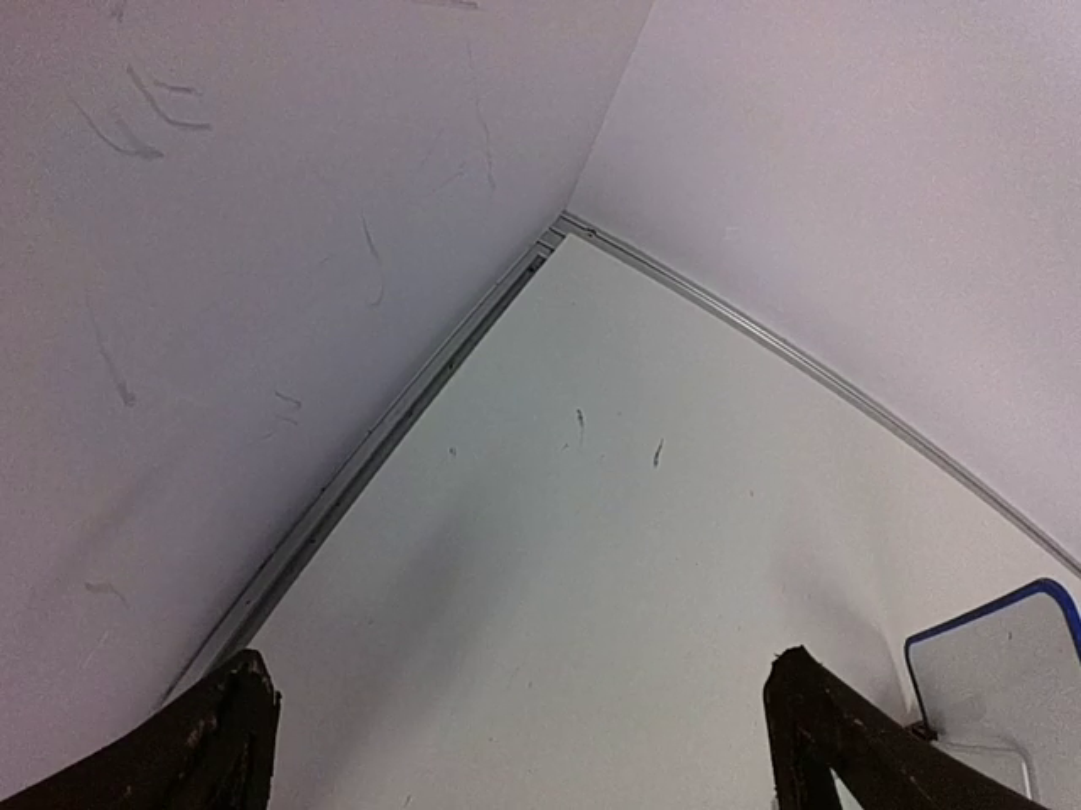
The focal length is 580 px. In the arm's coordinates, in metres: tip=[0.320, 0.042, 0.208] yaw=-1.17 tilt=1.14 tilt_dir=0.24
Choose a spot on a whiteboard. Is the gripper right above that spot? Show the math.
Whiteboard: at (629, 507)
Where the gripper would land: (397, 741)
Gap right in the image ≈ 0.140 m
Gap up in the image ≈ 0.157 m
Image right, in the arm's axes = (cos(yaw), sin(yaw)) = (cos(-1.17), sin(-1.17)) = (0.390, -0.921)
Image up, in the arm's axes = (-sin(yaw), cos(yaw)) = (0.921, 0.390)
Move = gap right × image right + gap up × image up = 0.140 × (0.390, -0.921) + 0.157 × (0.921, 0.390) = (0.199, -0.068) m
Target = tip + move = (0.320, 0.042) + (0.199, -0.068) = (0.519, -0.026) m
Length of the move = √(0.199² + (-0.068)²) = 0.210 m
Lined up (within 0.02 m)? 0.210 ≥ 0.02, so no
